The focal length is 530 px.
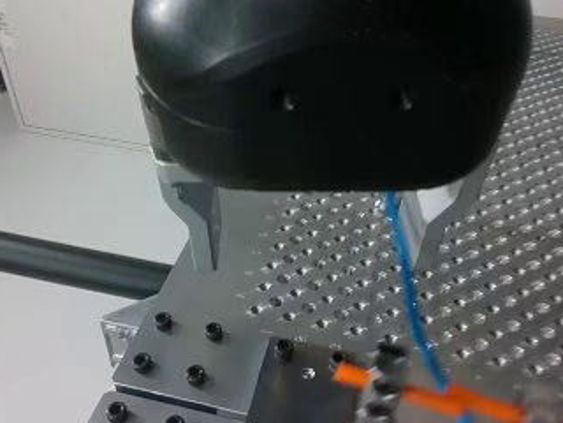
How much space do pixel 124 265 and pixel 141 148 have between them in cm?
141.5

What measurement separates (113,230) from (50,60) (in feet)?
1.869

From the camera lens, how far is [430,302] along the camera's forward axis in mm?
336

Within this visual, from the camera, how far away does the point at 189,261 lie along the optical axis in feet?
1.155

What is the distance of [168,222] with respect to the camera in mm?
1472

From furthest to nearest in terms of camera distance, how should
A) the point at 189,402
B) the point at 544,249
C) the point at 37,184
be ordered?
1. the point at 37,184
2. the point at 544,249
3. the point at 189,402

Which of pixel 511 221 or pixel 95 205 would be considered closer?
pixel 511 221

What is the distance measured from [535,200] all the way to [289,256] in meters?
0.211

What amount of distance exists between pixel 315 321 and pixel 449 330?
0.079m

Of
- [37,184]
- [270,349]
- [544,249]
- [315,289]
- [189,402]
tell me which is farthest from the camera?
[37,184]

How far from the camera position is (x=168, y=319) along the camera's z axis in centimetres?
30.5

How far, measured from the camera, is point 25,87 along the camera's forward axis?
1.673 m

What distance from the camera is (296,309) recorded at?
0.325 meters

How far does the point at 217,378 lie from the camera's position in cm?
28.3

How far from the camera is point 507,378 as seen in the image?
11.60 inches

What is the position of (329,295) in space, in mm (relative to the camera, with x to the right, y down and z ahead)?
(30, 53, 336)

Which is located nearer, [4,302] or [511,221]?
[511,221]

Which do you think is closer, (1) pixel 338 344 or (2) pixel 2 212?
(1) pixel 338 344

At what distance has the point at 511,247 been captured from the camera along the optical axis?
0.383 metres

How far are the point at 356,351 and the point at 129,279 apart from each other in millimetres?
173

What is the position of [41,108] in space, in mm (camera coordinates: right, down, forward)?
(-769, -329, 1711)

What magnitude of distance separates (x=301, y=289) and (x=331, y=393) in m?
0.079

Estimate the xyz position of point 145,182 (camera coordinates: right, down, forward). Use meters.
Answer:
(-0.411, -0.088, 1.608)
